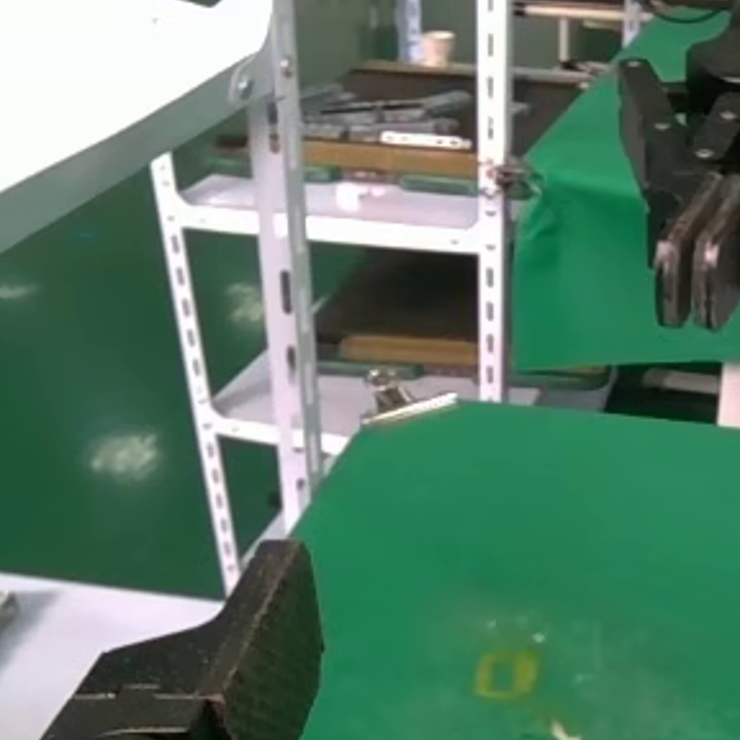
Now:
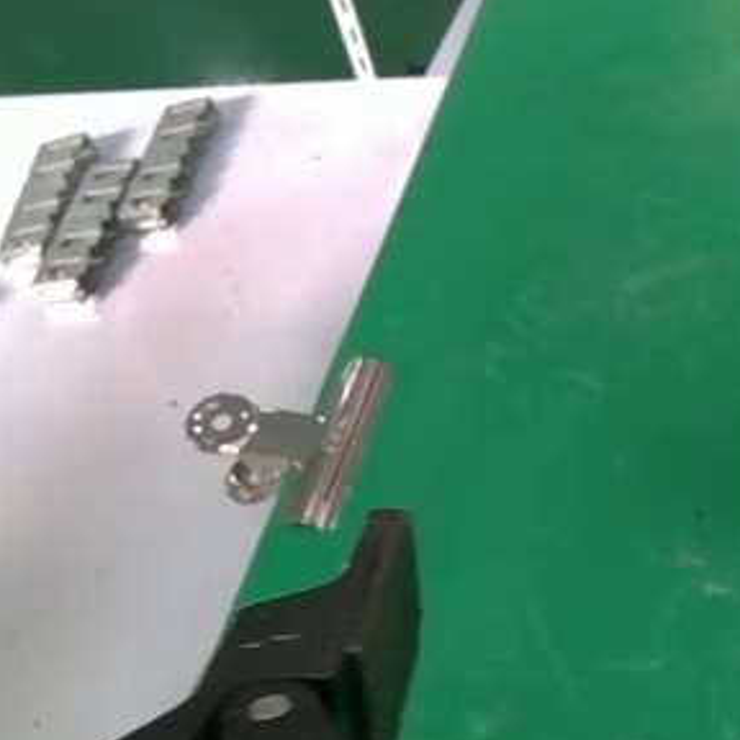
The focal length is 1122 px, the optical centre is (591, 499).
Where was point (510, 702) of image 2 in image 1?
out of view
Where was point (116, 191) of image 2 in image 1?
out of view
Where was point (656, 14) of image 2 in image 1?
[395, 629]
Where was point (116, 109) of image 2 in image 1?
out of view
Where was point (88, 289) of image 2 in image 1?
out of view
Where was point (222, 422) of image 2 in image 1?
out of view
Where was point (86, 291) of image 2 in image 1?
out of view
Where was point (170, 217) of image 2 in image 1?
out of view
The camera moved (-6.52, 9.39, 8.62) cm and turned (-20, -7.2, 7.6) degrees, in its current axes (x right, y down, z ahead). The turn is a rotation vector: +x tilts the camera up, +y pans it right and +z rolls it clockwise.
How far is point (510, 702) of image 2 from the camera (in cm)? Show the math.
In image 1: out of view, so can't triangulate
Depth by eye ≈ 32.9 cm
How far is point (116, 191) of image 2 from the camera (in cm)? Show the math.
In image 1: out of view, so can't triangulate
Depth by eye ≈ 67.8 cm
